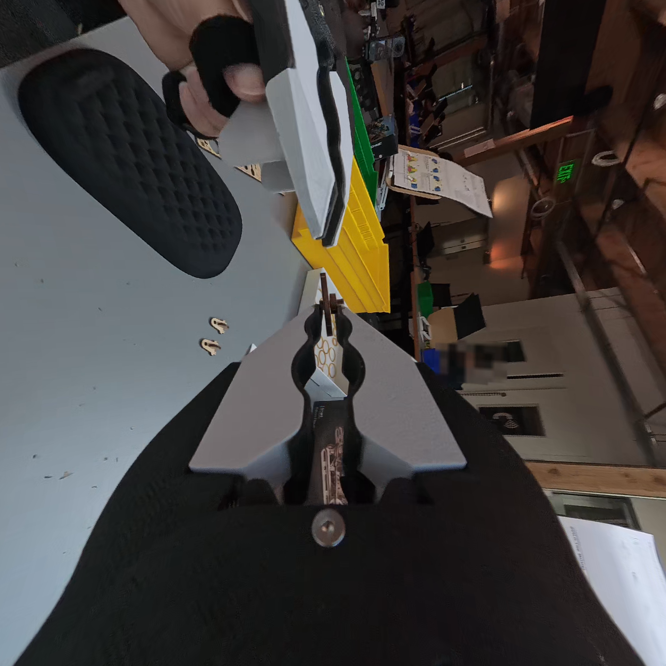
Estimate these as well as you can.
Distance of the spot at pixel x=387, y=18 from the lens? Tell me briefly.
It's roughly 4.59 m from the lens.
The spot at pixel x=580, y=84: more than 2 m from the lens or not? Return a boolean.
true
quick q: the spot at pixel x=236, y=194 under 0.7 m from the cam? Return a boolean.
true
